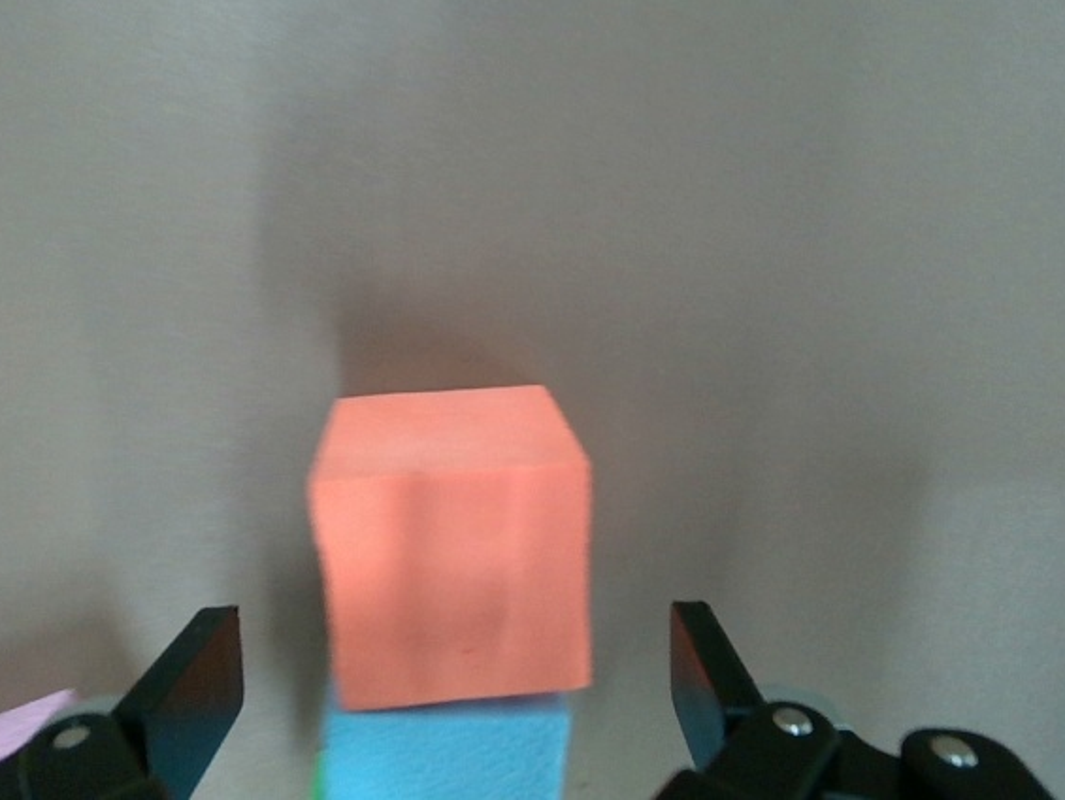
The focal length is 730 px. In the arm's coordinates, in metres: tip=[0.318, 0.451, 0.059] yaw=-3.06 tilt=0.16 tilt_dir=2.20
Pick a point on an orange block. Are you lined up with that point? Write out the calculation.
Orange block: pixel (453, 546)
Going straight down, the gripper lands at: (455, 609)
Error right in the picture ≈ 0.000 m
Error up in the picture ≈ 0.016 m
Picture right, in the arm's axes = (cos(yaw), sin(yaw)) = (cos(-3.06), sin(-3.06)) = (-0.997, -0.082)
Picture up, in the arm's axes = (-sin(yaw), cos(yaw)) = (0.082, -0.997)
Move = error right × picture right + error up × picture up = 0.000 × (-0.997, -0.082) + 0.016 × (0.082, -0.997) = (0.001, -0.016) m
Goal = tip + move = (0.318, 0.451) + (0.001, -0.016) = (0.319, 0.435) m
Length of the move = √(0.001² + (-0.016)²) = 0.016 m
Lined up (within 0.02 m)? 0.016 < 0.02, so yes
